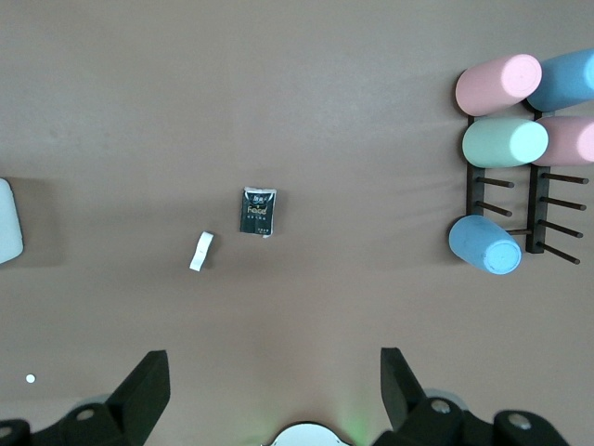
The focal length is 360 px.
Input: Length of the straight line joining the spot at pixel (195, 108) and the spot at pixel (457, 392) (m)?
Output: 0.708 meters
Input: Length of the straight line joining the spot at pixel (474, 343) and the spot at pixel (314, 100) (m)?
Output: 0.526 meters
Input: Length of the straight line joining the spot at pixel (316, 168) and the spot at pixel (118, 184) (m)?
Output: 0.339 meters
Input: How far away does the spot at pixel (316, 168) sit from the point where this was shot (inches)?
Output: 23.6 inches
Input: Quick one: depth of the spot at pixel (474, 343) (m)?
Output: 0.666 meters
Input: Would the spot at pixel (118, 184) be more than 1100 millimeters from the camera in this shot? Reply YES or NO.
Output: NO
